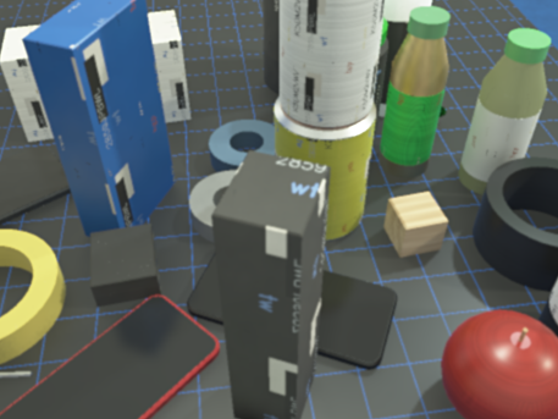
Question: Is point (122,297) farther from the camera than the can at (331,26)? (yes/no)
Answer: Yes.

Question: depth of the bottle at (506,108)
Report lengths in inches.
Answer: It's roughly 18.1 inches from the lens.

Question: how far away is the block at (123,265) from the camera in this shot
Report lengths in inches.
Answer: Approximately 17.1 inches.

